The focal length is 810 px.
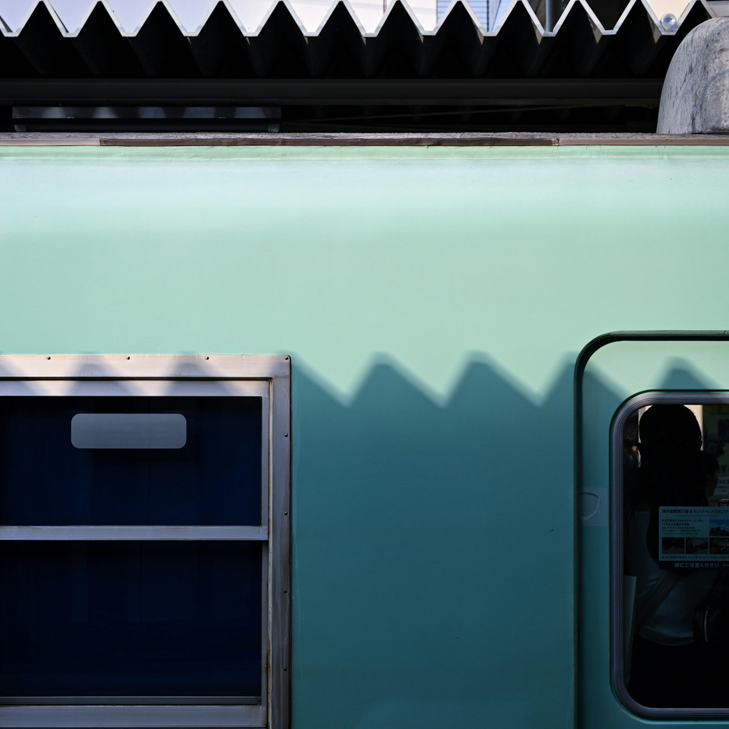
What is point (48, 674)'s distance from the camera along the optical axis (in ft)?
7.05

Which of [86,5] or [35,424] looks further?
[86,5]

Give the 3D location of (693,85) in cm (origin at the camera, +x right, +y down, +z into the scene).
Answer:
(105, -89, 260)

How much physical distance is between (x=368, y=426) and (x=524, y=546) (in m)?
0.51

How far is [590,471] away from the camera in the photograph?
6.97ft

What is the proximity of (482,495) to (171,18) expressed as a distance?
3.17 m

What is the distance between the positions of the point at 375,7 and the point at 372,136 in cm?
322

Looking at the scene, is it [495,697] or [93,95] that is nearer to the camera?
[495,697]

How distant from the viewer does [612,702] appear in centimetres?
208

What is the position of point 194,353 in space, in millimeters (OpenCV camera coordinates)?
(-446, -28, 2131)

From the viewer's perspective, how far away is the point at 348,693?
2063mm

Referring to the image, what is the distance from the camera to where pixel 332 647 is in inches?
81.4

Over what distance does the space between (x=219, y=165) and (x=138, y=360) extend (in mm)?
586

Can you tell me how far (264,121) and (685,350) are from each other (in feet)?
11.2

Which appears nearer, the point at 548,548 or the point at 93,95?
the point at 548,548

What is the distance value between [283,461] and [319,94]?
3231mm

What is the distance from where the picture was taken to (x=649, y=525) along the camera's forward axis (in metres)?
2.15

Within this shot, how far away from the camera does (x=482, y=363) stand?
2.13 metres

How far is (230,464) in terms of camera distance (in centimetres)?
214

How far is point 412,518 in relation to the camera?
2.09m

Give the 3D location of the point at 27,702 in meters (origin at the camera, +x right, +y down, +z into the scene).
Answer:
(-0.90, 0.90, 2.14)
